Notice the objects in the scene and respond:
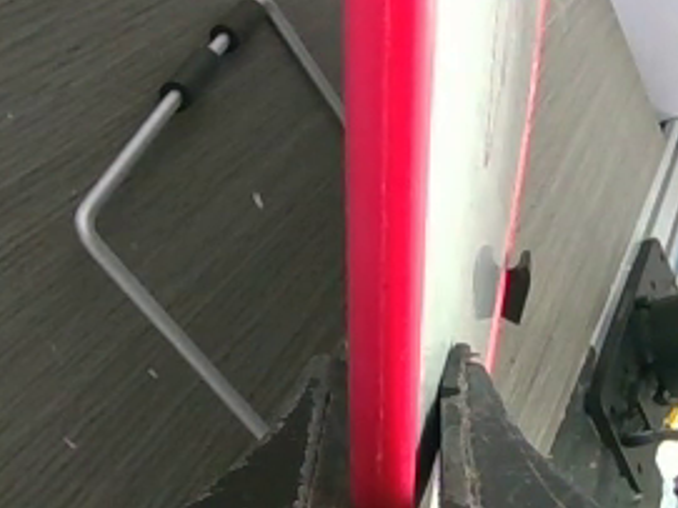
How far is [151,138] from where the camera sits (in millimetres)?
298

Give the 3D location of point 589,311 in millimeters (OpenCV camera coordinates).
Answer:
(144, 33, 555)

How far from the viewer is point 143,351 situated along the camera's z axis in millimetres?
276

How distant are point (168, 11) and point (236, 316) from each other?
3.95 inches

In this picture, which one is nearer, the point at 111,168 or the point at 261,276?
the point at 111,168

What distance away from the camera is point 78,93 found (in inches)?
11.03

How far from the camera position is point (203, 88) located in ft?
1.059

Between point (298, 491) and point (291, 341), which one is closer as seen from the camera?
point (298, 491)

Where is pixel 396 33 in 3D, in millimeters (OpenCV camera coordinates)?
(4, -15, 68)

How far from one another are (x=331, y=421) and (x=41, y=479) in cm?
14.9

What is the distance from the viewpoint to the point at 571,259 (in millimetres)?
553

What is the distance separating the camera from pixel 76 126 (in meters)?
0.276

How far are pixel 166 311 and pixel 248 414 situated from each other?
1.63 inches

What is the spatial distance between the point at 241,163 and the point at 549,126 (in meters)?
0.293

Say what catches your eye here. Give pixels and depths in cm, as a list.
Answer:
- bent metal rod [128,161]: 28.5 cm

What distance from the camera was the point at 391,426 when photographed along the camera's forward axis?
90mm

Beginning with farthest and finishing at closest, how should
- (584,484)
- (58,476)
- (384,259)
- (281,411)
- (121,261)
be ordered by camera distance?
1. (584,484)
2. (281,411)
3. (121,261)
4. (58,476)
5. (384,259)

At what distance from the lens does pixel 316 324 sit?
0.342 metres
